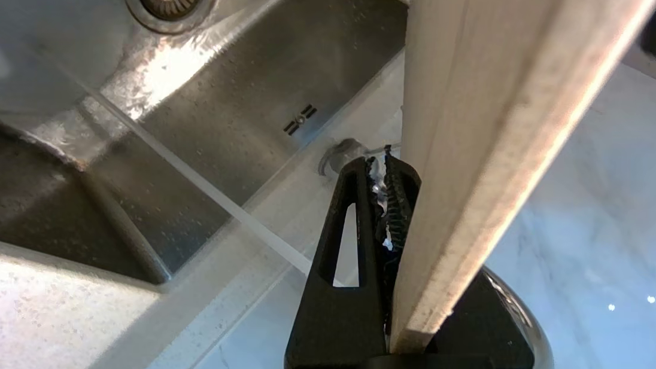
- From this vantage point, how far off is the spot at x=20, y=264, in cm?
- It's about 27.0 cm away.
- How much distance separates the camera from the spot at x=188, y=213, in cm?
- 47.1 cm from the camera.
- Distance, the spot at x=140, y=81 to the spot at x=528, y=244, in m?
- I get 0.561 m.
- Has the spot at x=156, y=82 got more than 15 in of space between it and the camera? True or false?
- true
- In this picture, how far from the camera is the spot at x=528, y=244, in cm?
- 53.7 cm or so.
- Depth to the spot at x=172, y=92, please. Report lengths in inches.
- Approximately 20.7 in.
